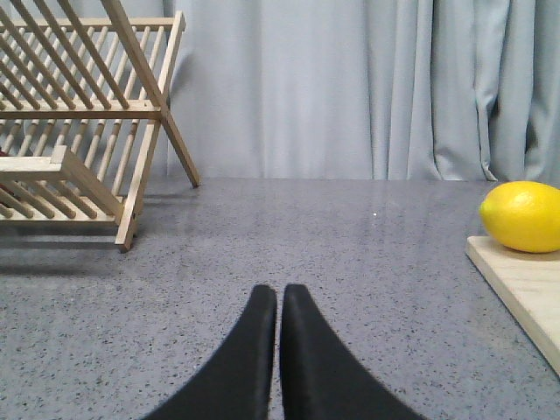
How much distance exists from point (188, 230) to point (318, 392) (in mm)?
474

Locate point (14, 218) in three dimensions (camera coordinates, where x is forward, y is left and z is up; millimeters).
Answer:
(458, 279, -27)

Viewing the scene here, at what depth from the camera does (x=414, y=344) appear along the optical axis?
300 millimetres

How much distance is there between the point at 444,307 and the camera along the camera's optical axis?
1.135 ft

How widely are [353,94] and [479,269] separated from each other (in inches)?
16.18

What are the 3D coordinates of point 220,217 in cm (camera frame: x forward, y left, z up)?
(57.1, 8.0, -3.3)

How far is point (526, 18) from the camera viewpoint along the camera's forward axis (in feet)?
2.164

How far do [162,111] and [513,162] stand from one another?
57.5cm

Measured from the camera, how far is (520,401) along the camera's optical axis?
247 millimetres

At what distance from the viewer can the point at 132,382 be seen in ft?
0.873

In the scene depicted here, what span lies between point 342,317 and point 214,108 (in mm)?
513

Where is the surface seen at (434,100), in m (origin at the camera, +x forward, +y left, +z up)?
(0.730, -0.259, 0.155)

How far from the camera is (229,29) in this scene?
72.0 centimetres

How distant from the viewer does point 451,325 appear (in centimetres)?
32.1

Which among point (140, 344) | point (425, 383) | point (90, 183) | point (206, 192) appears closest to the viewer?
point (425, 383)

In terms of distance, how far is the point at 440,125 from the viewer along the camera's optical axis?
738 mm

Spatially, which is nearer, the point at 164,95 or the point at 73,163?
the point at 73,163

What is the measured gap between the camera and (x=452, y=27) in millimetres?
676

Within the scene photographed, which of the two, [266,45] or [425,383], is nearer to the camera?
[425,383]

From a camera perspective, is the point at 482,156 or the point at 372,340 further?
the point at 482,156

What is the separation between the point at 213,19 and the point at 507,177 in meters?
0.562

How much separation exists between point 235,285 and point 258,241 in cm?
10.5

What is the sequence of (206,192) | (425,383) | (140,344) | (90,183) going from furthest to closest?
(206,192) → (90,183) → (140,344) → (425,383)
